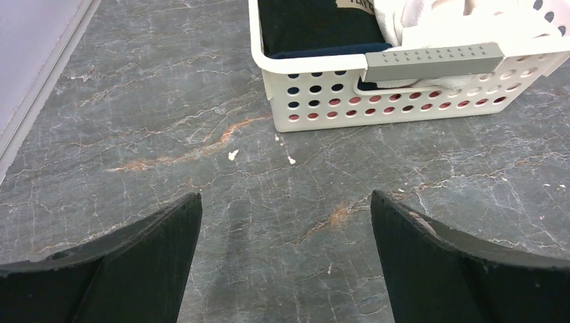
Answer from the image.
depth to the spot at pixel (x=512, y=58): 6.9 in
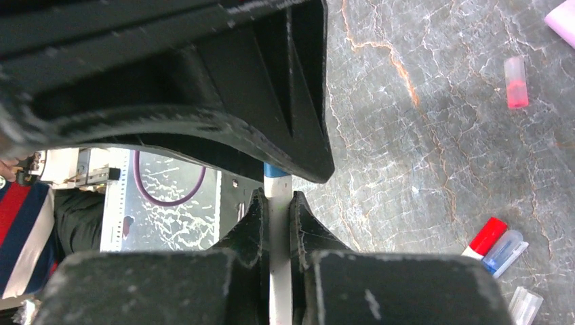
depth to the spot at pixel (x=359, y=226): 11.9 in
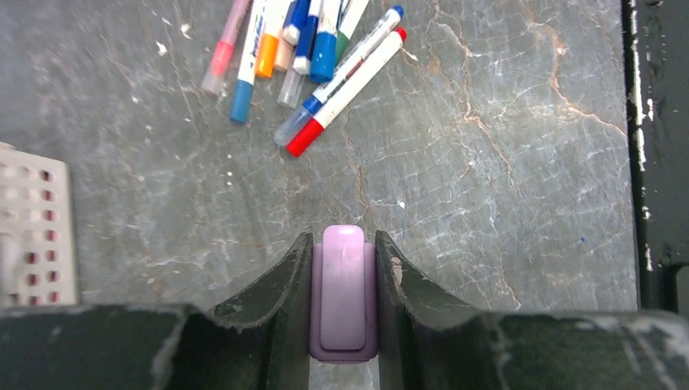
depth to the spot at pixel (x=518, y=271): 9.7 in
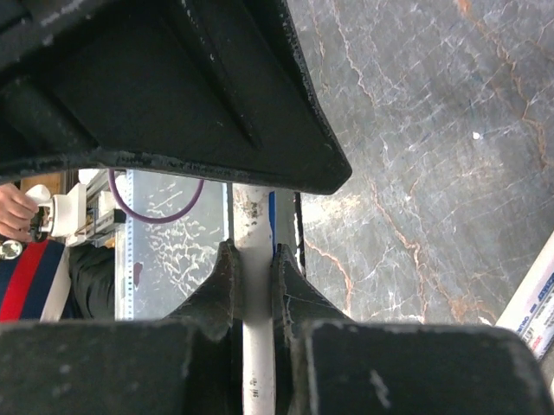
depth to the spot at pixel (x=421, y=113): 10.2 in
